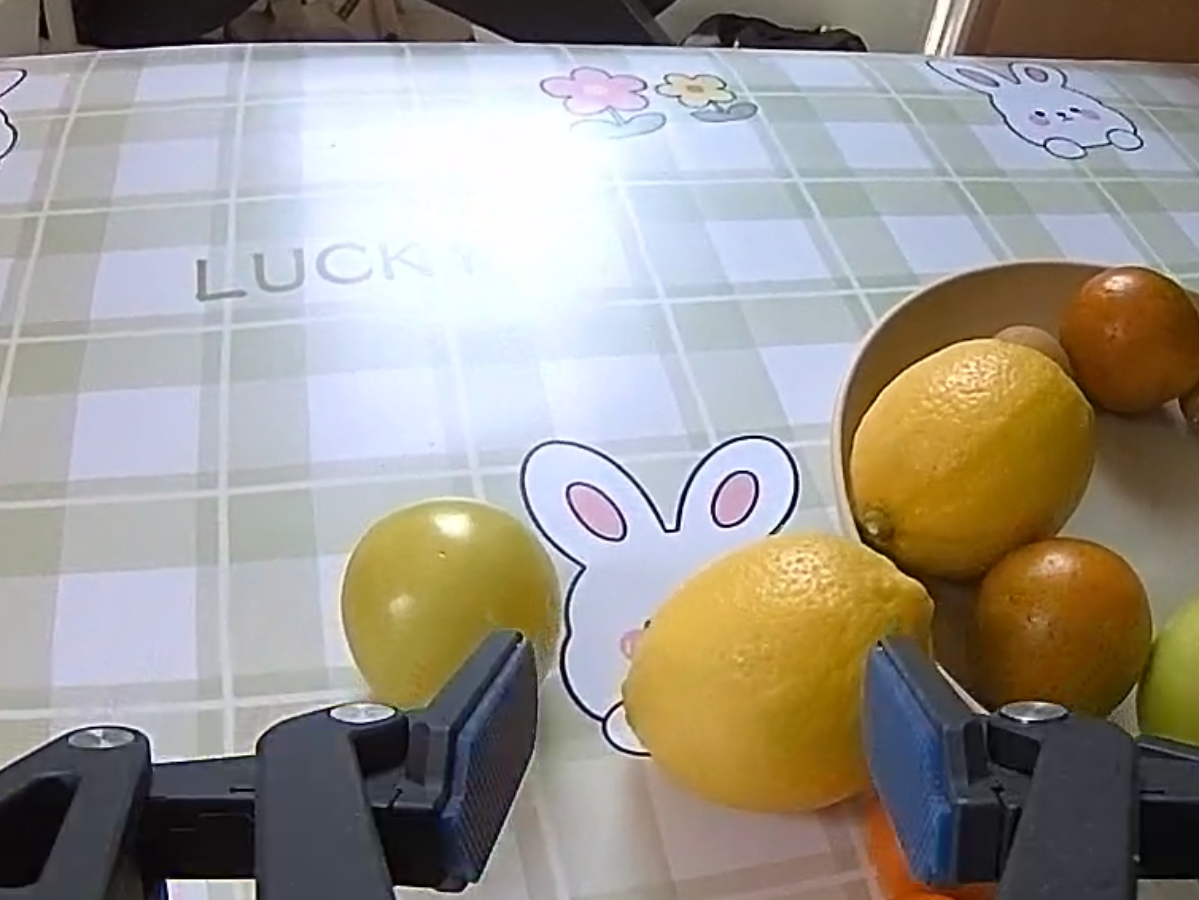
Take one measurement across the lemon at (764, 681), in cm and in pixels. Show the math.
Physical size ~ 5.6 cm
Endpoints: (715, 802), (825, 536)
Size in pixels = sqrt((825 - 715)**2 + (802 - 536)**2) = 288 px
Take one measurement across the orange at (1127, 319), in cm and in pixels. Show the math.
Physical size ~ 4.3 cm
Endpoints: (1109, 268), (1159, 406)
Size in pixels = sqrt((1159 - 1109)**2 + (406 - 268)**2) = 147 px
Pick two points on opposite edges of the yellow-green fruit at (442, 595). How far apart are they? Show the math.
Physical size ~ 4.4 cm
Endpoints: (343, 628), (549, 561)
Size in pixels = sqrt((549 - 343)**2 + (628 - 561)**2) = 217 px
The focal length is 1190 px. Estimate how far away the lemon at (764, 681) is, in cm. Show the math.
Distance from the camera = focal length * physical size / size in pixels = 1190 * 5.6 / 288 = 23.1 cm
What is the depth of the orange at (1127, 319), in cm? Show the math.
Distance from the camera = focal length * physical size / size in pixels = 1190 * 4.3 / 147 = 34.8 cm
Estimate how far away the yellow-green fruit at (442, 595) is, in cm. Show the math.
Distance from the camera = focal length * physical size / size in pixels = 1190 * 4.4 / 217 = 24.1 cm
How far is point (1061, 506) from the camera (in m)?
0.268
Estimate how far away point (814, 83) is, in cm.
47.6
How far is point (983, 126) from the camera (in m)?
0.472
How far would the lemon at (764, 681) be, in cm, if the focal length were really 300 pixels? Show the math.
Distance from the camera = focal length * physical size / size in pixels = 300 * 5.6 / 288 = 5.8 cm
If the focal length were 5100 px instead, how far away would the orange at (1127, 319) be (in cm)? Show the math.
Distance from the camera = focal length * physical size / size in pixels = 5100 * 4.3 / 147 = 149.2 cm
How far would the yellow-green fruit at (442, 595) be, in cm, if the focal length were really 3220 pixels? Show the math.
Distance from the camera = focal length * physical size / size in pixels = 3220 * 4.4 / 217 = 65.3 cm
